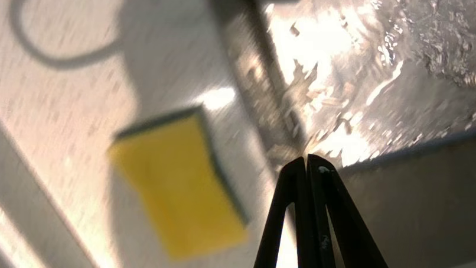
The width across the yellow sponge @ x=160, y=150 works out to 5 centimetres.
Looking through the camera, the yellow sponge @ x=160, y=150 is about 24 centimetres away.
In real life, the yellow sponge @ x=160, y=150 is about 10 centimetres long.
